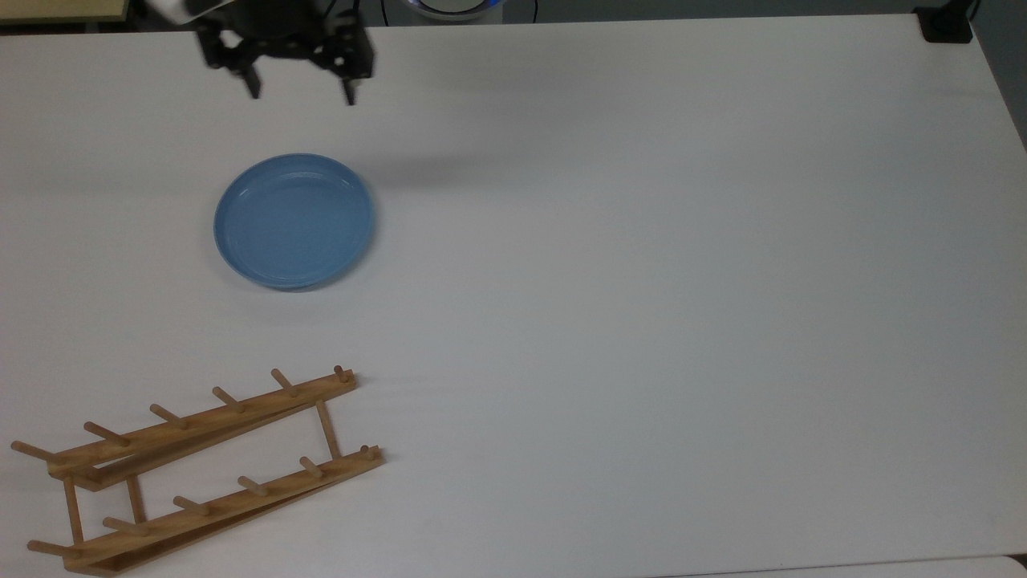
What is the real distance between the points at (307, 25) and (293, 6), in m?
0.04
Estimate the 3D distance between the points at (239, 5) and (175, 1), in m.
0.06
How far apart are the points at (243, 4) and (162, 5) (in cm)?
6.6
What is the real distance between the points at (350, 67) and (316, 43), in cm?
4.2
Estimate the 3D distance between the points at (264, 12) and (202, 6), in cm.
5.4
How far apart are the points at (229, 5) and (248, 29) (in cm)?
2.4
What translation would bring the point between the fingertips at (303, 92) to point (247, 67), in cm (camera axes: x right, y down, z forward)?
-3.7, -0.9, -5.0
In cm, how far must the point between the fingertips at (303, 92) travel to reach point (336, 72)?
6.7
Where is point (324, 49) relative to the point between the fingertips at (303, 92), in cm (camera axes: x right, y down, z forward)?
3.5, -2.4, -5.6
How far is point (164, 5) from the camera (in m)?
0.50
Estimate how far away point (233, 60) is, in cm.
65.7
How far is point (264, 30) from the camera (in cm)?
57.9
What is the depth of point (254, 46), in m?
0.62
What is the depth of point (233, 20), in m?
0.58
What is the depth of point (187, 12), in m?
0.51
